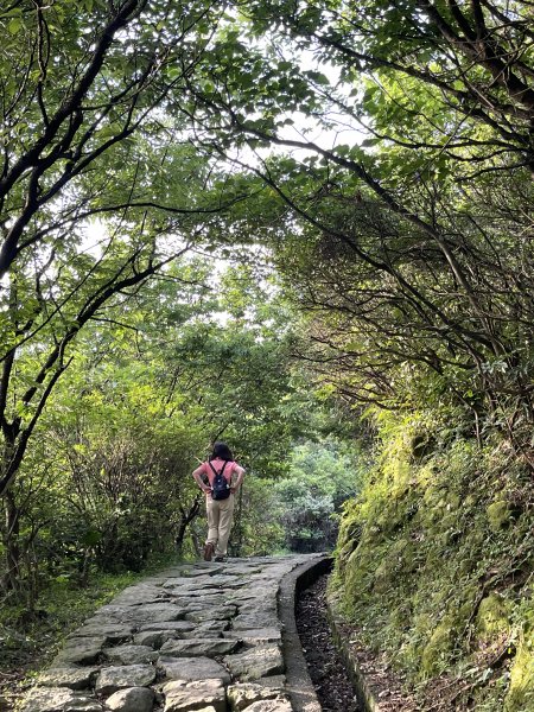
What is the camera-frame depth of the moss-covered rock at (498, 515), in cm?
416.0
